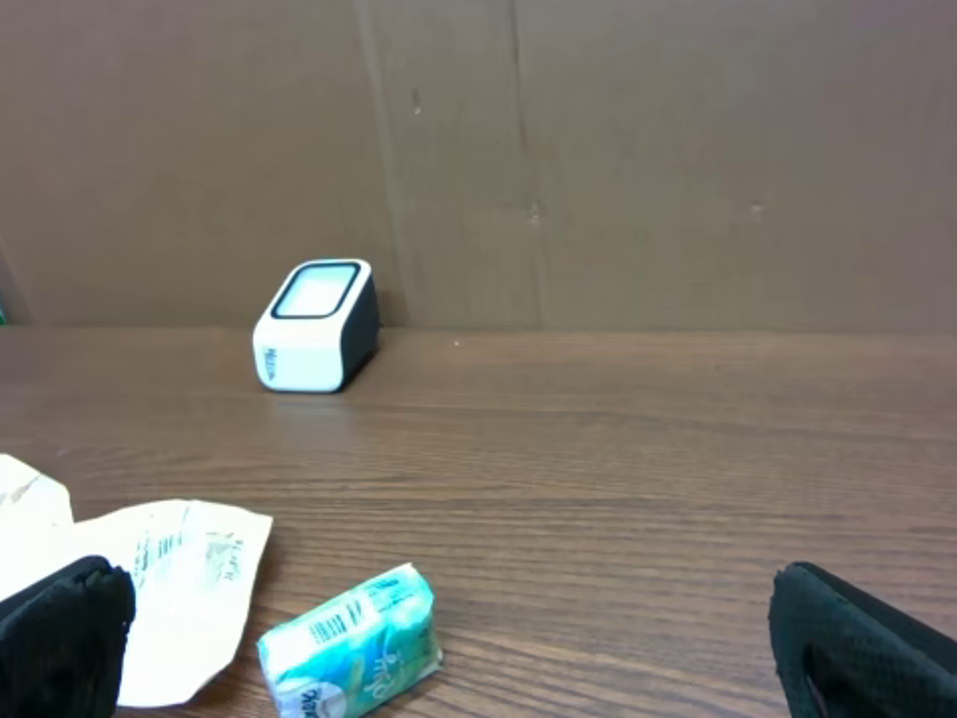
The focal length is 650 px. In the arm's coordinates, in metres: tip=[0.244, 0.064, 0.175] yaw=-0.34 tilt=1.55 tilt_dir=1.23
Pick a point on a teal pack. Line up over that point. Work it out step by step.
Teal pack: pixel (355, 651)
Where the gripper would land: below the image
Gap right in the image ≈ -0.064 m
Gap up in the image ≈ 0.118 m
Image right, in the arm's axes = (cos(yaw), sin(yaw)) = (cos(-0.34), sin(-0.34)) = (0.943, -0.333)
Image up, in the arm's axes = (-sin(yaw), cos(yaw)) = (0.333, 0.943)
Move = gap right × image right + gap up × image up = -0.064 × (0.943, -0.333) + 0.118 × (0.333, 0.943) = (-0.021, 0.133) m
New position = tip + move = (0.244, 0.064) + (-0.021, 0.133) = (0.223, 0.197) m
Length of the move = √((-0.021)² + 0.133²) = 0.135 m
Lined up before the move (within 0.02 m)? 0.135 ≥ 0.02, so no
